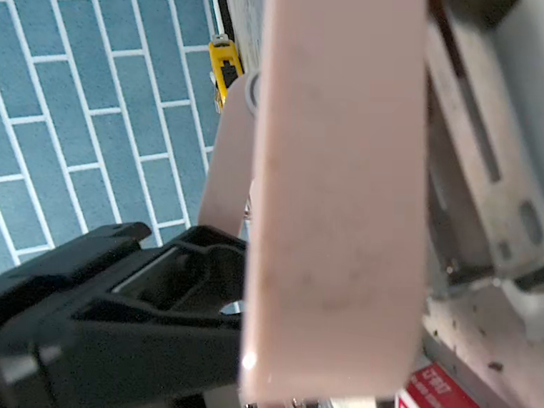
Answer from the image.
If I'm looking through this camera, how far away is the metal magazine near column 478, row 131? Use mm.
51
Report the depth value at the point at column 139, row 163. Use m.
0.75
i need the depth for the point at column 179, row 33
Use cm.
71
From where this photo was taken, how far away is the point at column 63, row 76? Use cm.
71
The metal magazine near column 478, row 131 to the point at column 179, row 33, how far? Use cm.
70
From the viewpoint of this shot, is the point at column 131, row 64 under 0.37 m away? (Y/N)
N
